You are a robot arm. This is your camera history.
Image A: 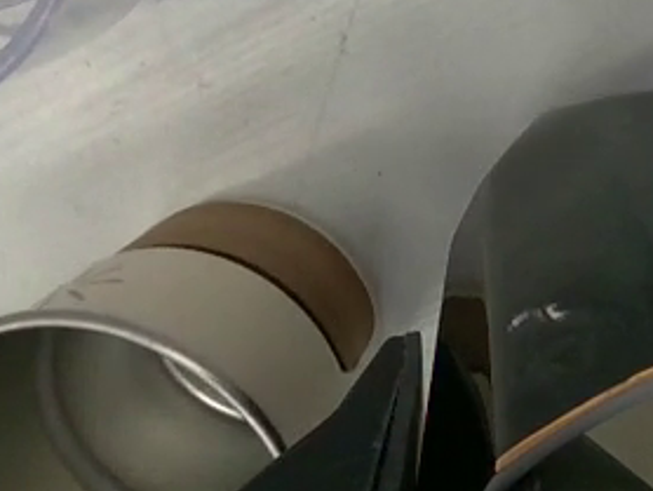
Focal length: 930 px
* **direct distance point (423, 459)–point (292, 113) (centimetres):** 12.4
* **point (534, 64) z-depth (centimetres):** 19.8
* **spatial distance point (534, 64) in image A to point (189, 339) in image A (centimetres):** 9.7
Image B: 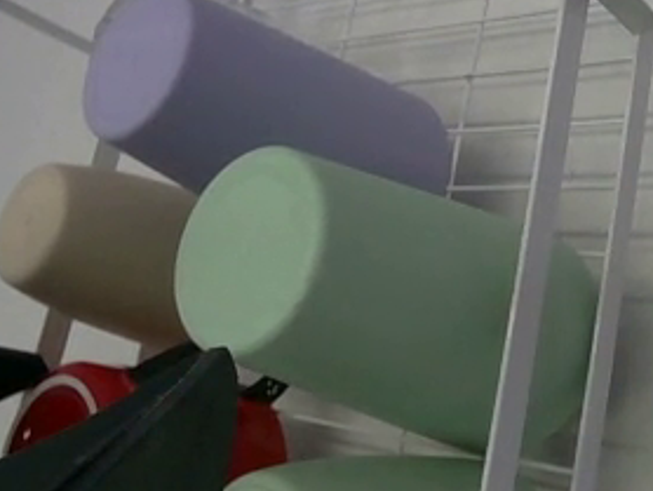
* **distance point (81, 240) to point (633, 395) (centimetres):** 22.4
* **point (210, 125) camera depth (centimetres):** 31.6
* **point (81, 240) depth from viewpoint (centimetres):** 37.9
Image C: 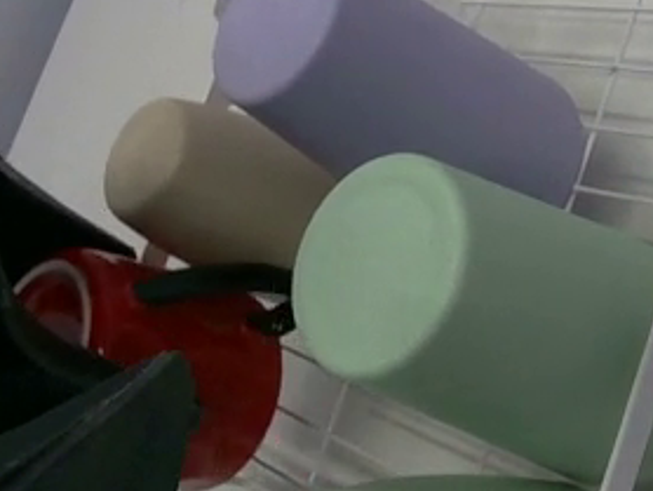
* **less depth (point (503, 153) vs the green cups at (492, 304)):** green cups at (492, 304)
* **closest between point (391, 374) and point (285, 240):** point (391, 374)
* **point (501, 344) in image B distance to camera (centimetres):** 27.5
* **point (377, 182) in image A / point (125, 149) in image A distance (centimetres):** 6.3
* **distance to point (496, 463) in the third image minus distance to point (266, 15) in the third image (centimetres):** 8.9
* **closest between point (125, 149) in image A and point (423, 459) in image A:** point (423, 459) in image A
